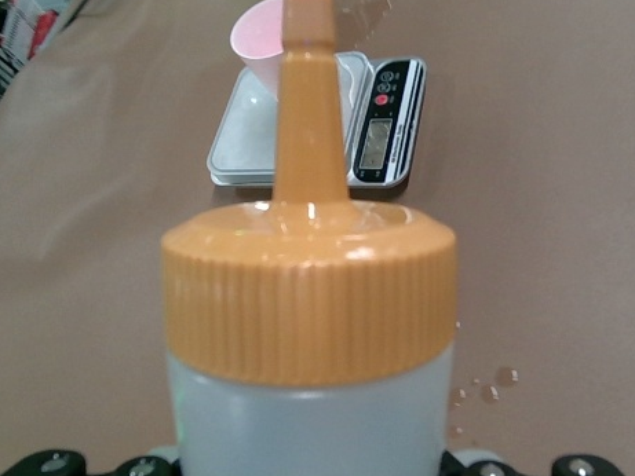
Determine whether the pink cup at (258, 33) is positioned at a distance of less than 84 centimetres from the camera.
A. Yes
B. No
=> A.
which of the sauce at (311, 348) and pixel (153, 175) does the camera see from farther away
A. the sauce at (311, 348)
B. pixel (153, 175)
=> B.
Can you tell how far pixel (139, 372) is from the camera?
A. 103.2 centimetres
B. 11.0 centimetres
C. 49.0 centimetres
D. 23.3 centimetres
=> C.
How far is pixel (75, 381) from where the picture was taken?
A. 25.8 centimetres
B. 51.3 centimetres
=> B.
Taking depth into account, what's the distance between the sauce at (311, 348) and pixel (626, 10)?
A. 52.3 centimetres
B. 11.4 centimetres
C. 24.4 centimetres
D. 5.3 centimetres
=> A.
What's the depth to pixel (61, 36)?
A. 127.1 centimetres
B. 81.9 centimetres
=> B.
